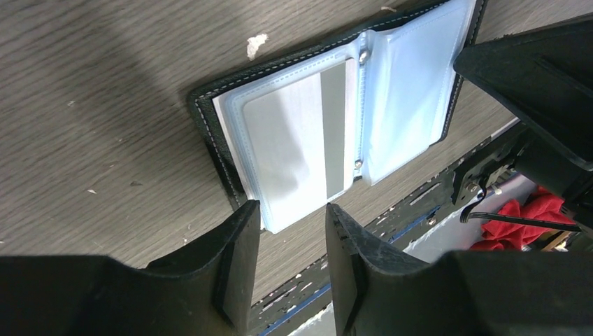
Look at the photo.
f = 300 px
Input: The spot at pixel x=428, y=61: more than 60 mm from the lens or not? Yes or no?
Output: Yes
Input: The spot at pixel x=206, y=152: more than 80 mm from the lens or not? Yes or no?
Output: Yes
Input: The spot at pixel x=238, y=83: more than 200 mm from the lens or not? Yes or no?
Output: No
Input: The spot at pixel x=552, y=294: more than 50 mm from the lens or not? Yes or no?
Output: No
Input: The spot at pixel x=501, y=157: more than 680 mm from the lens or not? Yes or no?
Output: No
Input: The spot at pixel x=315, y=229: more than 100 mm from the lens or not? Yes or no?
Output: Yes
